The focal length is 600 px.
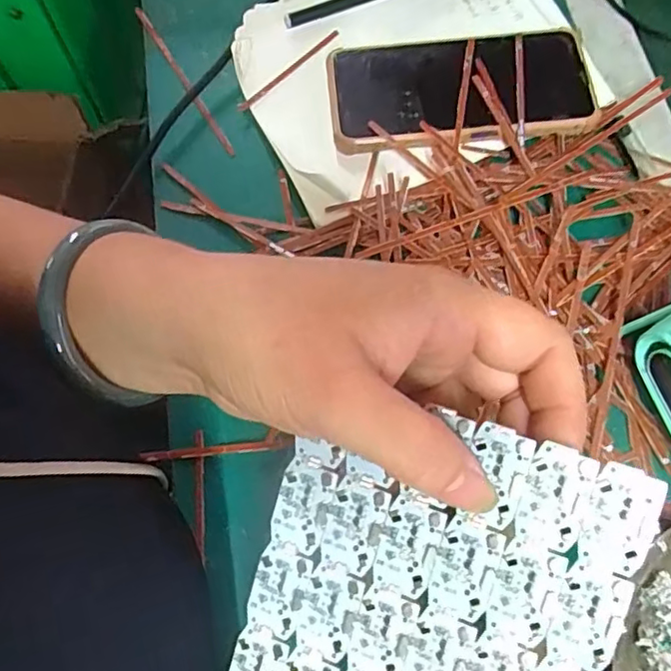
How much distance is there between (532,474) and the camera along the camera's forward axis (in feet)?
0.581

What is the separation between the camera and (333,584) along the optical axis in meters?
0.194

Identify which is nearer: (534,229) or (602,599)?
(602,599)

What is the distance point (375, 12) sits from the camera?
16.28 inches

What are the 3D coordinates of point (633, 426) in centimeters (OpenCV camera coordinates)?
(15.6, 4.8, 31.5)

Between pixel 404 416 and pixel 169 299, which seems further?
pixel 169 299

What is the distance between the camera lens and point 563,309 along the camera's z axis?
1.053 ft

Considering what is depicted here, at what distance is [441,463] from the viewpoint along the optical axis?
0.543ft

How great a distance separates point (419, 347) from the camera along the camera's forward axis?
17.8cm

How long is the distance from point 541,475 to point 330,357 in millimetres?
73

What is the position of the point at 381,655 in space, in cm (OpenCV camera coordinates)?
(1.5, 10.0, 18.9)

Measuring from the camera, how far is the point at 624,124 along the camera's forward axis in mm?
376

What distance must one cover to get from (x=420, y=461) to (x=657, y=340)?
7.54 inches

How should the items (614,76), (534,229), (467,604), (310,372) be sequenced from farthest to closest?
1. (614,76)
2. (534,229)
3. (467,604)
4. (310,372)

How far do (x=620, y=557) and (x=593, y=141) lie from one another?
0.281 meters

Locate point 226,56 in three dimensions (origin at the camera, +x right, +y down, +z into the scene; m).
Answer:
(-0.072, -0.184, 0.397)

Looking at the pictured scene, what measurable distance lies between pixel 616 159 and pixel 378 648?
324 millimetres

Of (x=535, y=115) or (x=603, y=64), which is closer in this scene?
(x=535, y=115)

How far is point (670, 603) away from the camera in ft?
0.928

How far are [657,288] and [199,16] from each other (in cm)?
36.1

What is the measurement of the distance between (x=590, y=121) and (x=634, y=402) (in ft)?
0.576

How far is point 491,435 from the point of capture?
180 millimetres

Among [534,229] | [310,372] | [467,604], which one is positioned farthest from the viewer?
[534,229]
